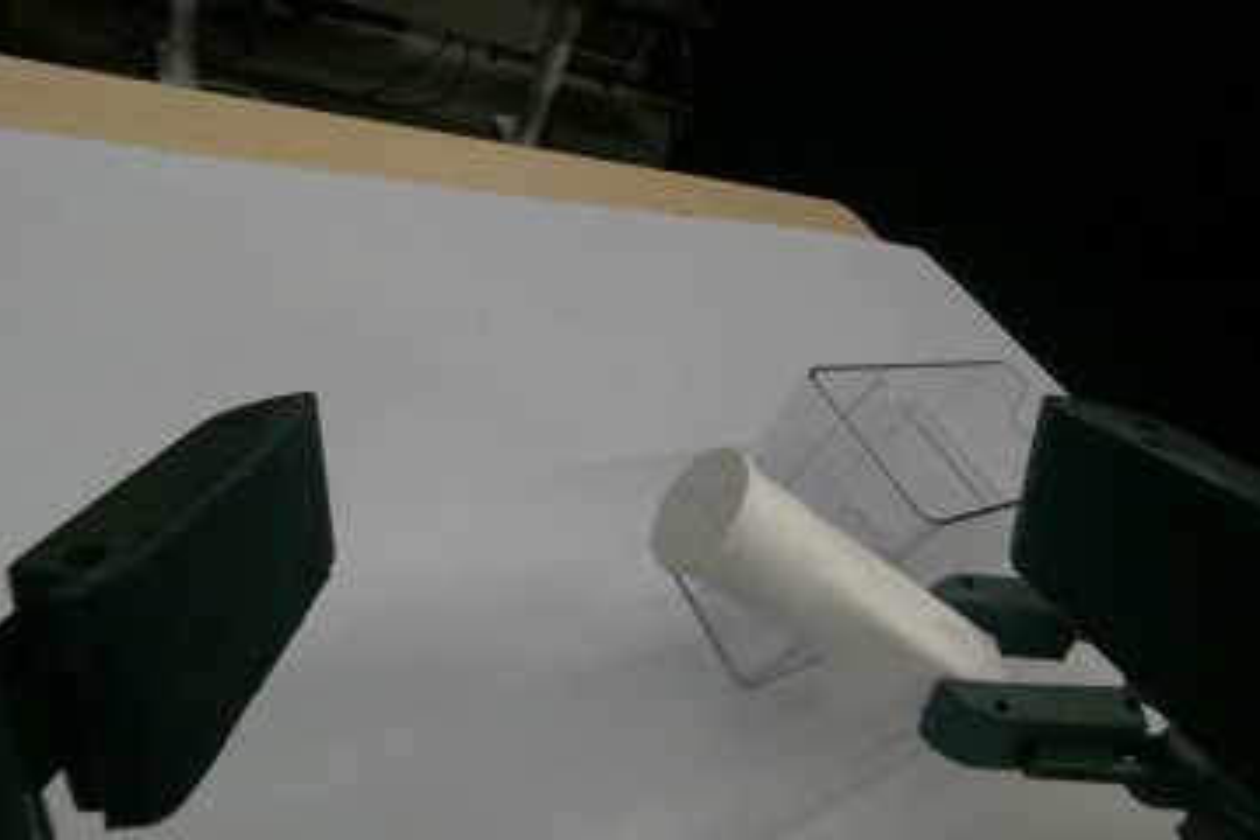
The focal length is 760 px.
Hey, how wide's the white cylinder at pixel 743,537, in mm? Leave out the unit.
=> 23
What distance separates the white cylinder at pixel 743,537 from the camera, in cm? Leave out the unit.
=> 13.6
